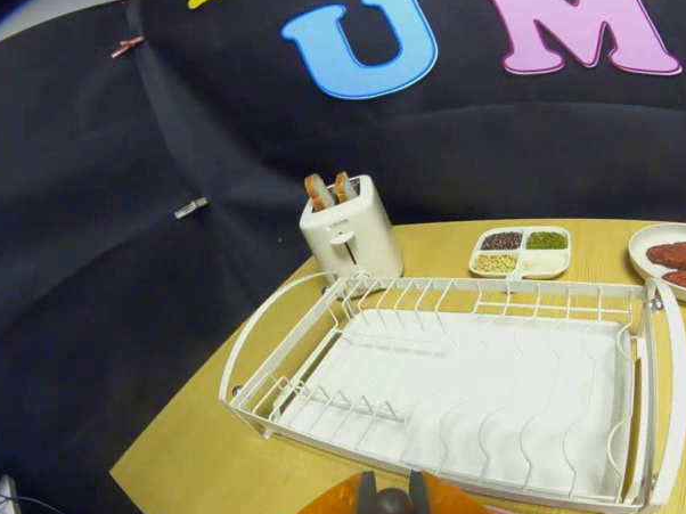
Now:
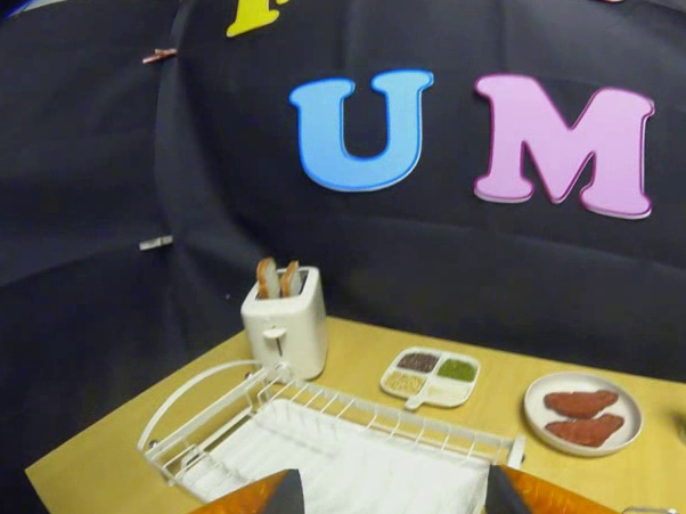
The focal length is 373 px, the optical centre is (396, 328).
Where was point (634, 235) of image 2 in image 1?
[674, 90]
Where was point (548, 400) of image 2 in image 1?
[652, 254]
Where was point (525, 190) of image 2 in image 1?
[555, 61]
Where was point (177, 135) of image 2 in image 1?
[176, 103]
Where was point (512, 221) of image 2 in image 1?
[551, 92]
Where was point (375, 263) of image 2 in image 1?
[426, 163]
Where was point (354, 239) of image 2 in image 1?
[397, 143]
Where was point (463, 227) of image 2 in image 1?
[505, 104]
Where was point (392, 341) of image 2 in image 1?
[467, 230]
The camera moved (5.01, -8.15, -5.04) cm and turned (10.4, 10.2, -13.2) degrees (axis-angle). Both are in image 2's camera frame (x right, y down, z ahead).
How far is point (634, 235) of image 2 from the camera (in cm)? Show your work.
Same point in image 1: (674, 90)
Lens distortion: too large to triangulate
Estimated depth: about 58.3 cm
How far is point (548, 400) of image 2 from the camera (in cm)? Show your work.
Same point in image 1: (652, 254)
Lens distortion: too large to triangulate
Estimated depth: about 55.9 cm
